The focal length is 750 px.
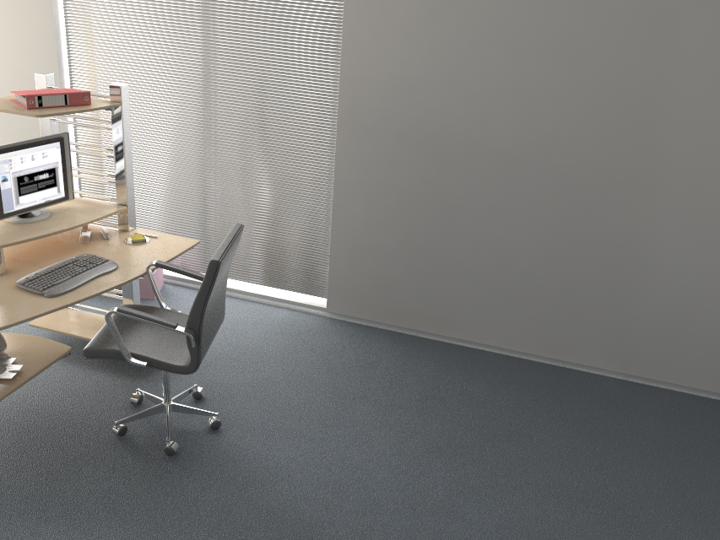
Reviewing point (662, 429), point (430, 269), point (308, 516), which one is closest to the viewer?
point (308, 516)

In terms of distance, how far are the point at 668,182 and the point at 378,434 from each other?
2.13 meters

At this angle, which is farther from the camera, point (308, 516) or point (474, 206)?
point (474, 206)

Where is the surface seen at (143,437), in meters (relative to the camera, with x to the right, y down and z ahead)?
(-1.09, 0.84, 3.79)

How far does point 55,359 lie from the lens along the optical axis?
3886 millimetres

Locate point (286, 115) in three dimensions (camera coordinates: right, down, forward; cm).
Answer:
(-47, -99, 478)

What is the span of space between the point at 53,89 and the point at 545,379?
10.7 feet

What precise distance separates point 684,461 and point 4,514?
329 cm

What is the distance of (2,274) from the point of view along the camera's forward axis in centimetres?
372

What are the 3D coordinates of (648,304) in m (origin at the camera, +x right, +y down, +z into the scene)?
(1.72, 0.20, 4.43)

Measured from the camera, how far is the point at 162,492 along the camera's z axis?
343 centimetres

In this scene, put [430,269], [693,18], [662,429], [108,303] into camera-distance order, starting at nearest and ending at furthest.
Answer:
[693,18] → [662,429] → [430,269] → [108,303]

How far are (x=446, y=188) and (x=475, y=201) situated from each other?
191 mm

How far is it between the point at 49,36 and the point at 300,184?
76.9 inches

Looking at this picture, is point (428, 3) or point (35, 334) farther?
point (35, 334)

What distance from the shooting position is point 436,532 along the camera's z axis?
3303 millimetres

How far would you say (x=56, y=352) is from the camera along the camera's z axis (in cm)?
394

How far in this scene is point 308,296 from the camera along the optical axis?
5281 mm

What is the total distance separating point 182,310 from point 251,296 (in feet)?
1.60

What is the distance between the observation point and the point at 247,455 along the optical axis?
12.2ft

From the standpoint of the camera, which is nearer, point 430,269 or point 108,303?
point 430,269

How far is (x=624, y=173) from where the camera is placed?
4201 mm

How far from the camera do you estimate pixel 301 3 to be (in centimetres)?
449
